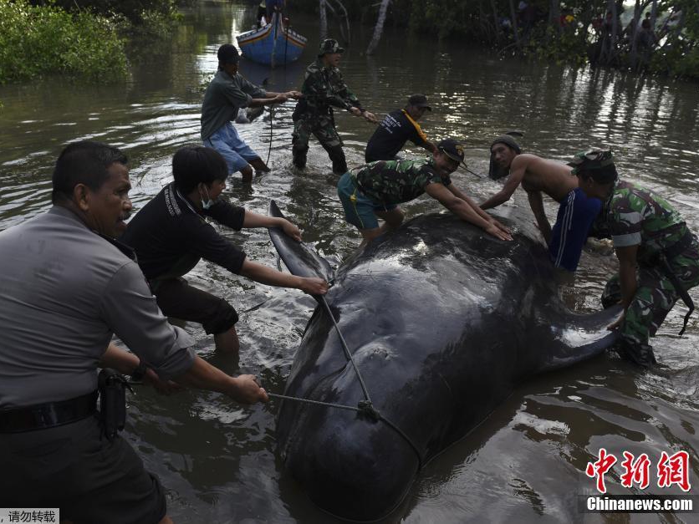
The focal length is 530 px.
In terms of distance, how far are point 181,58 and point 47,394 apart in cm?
2225

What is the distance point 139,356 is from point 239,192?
6.24 metres

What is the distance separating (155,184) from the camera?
8.37 m

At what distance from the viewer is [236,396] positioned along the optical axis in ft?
9.26

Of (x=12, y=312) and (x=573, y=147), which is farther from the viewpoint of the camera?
(x=573, y=147)

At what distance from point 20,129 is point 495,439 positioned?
1137 cm

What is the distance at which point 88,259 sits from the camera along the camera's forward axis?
2119 mm

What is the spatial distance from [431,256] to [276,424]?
172 centimetres

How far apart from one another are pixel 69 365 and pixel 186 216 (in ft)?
5.80

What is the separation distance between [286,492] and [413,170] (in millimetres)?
3532

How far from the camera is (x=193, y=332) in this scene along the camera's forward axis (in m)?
5.04

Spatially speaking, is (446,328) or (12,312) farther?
(446,328)

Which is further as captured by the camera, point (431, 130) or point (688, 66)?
point (688, 66)

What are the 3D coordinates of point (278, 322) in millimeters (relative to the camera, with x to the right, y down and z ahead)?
(-696, 592, 5154)

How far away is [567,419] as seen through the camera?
3999 mm

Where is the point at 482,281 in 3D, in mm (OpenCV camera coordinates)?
(1028, 149, 4083)

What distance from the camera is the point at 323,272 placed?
4.26 meters

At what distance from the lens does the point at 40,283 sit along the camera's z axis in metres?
2.07

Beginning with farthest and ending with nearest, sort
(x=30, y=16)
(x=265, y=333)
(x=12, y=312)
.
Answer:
(x=30, y=16), (x=265, y=333), (x=12, y=312)

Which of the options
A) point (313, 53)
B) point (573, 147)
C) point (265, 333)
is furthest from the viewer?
point (313, 53)

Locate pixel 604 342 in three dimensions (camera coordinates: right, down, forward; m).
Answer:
(2.14, 0.67, 4.46)

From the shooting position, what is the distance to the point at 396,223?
21.7 feet

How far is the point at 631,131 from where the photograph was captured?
12797 millimetres
